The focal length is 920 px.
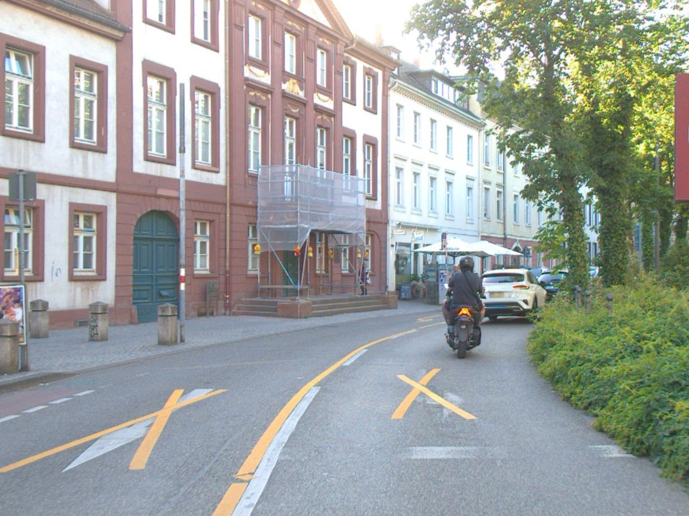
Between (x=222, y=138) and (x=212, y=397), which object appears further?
(x=222, y=138)

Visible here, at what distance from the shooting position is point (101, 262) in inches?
1013

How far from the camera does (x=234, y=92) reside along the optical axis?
31.4m

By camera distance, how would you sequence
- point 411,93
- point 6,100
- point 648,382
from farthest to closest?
point 411,93
point 6,100
point 648,382

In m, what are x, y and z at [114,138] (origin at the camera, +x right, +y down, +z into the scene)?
(-6.39, -3.18, 26.12)

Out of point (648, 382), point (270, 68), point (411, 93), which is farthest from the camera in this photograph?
point (411, 93)

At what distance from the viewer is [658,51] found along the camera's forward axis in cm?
2295

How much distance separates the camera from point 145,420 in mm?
9606

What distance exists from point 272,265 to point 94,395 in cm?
2170

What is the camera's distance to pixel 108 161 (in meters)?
25.9

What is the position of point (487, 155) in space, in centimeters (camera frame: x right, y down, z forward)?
(937, -636, 5994)

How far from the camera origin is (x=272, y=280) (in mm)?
33414

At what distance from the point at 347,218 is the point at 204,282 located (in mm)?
7108

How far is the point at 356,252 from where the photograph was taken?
41064 mm

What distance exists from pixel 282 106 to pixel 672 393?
28.3 meters

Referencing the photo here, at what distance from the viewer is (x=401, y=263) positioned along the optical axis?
4750cm

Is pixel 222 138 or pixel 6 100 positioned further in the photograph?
pixel 222 138

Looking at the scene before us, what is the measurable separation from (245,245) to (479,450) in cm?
2498

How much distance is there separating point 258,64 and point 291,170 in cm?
469

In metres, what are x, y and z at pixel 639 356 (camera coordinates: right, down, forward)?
(3.06, 0.97, 9.43)

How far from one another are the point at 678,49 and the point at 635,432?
17.5 metres

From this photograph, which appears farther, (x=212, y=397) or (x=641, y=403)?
(x=212, y=397)

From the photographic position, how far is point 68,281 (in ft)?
80.1
